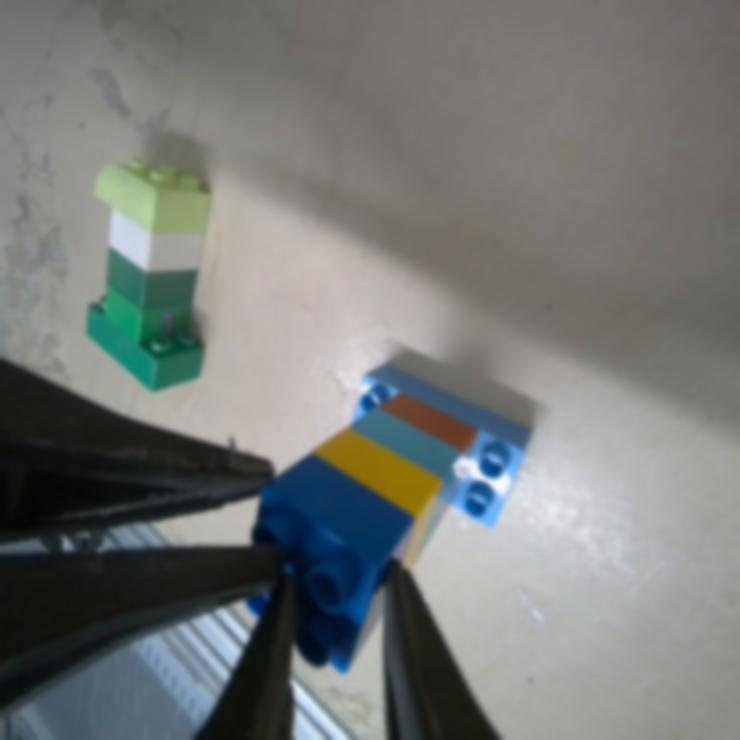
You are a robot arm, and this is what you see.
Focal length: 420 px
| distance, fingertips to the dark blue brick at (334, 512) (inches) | 0.8 |
